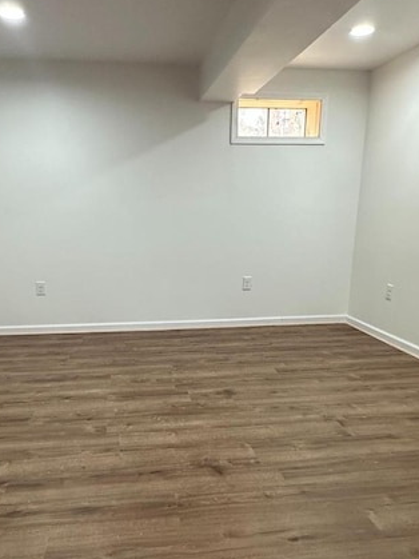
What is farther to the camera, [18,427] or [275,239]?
[275,239]

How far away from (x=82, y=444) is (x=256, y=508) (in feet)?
3.23

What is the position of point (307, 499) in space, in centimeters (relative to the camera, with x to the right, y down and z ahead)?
(42, 95, 182)

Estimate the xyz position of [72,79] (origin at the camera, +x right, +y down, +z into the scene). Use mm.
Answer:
(-1226, -1697, 4242)

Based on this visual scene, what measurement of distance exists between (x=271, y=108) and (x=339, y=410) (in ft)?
10.1

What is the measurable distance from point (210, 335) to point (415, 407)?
2060mm

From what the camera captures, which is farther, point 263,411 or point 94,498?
point 263,411

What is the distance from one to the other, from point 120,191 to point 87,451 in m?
2.84

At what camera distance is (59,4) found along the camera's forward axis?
10.1ft

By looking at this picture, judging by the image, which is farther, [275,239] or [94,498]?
[275,239]

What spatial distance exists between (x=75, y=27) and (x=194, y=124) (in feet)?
4.44

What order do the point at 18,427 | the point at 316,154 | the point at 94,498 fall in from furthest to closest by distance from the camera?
the point at 316,154 > the point at 18,427 > the point at 94,498

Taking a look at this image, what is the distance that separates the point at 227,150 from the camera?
15.0ft

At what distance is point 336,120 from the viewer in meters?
4.75

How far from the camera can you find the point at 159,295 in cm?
461

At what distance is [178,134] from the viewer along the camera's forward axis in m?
4.47

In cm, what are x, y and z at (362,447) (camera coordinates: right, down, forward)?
(78, 88, 227)

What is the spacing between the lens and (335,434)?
2.41 m

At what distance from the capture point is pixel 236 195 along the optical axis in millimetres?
4645

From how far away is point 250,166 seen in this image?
15.2 ft

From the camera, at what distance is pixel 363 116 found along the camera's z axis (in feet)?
15.8

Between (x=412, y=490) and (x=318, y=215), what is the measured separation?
3308 millimetres

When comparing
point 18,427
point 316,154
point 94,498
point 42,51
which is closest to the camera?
point 94,498
